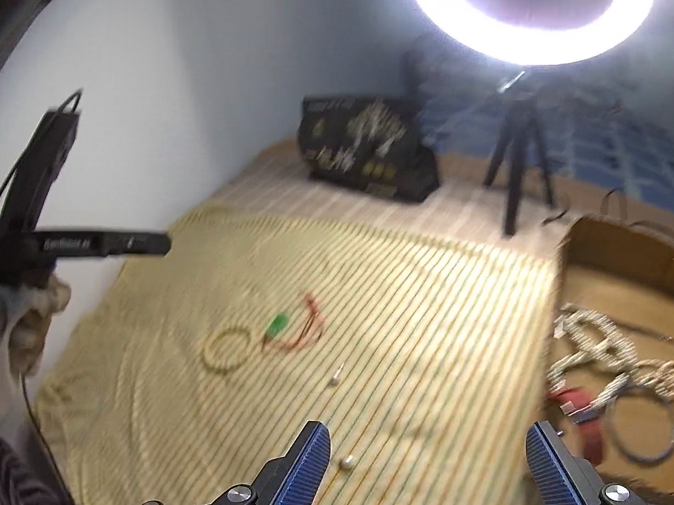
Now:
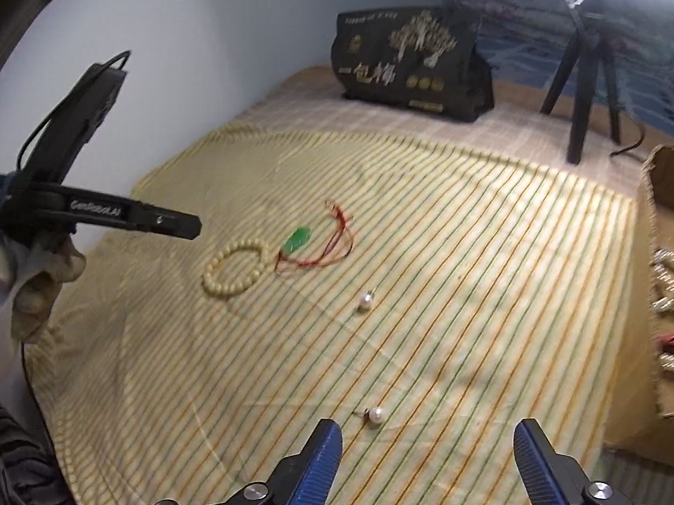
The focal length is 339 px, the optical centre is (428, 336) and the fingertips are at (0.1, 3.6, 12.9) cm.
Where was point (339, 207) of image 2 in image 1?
[310, 295]
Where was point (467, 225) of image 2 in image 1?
[413, 308]
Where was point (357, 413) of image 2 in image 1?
[334, 461]
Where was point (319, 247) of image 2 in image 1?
[296, 331]
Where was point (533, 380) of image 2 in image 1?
[464, 429]
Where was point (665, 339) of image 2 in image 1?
[553, 395]
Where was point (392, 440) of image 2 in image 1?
[361, 479]
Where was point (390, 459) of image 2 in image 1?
[360, 492]
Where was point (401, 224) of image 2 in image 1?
[361, 310]
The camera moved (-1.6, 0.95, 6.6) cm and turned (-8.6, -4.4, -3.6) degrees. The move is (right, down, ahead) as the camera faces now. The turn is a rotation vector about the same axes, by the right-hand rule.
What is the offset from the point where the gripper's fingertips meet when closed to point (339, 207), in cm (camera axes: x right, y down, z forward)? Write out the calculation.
In image 1: (310, 295)
Lens distortion: too large to triangulate
Depth ≈ 26.3 cm
Right of the camera ≈ -7.4 cm
Down from the camera ≈ -10.9 cm
From the fingertips = (right, down, depth) - fingertips = (-7.4, -10.9, 26.3) - (0.1, 3.6, 12.9) = (-7.5, -14.5, 13.4) cm
Is that point where the fingertips would close? no
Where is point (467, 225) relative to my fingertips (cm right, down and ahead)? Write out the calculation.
In image 1: (413, 308)
Lens distortion: too large to triangulate
Depth ≈ 24.2 cm
Right of the camera ≈ 2.9 cm
Down from the camera ≈ -8.3 cm
From the fingertips = (right, down, depth) - fingertips = (2.9, -8.3, 24.2) - (0.1, 3.6, 12.9) = (2.8, -11.9, 11.3) cm
Is that point where the fingertips would close? no
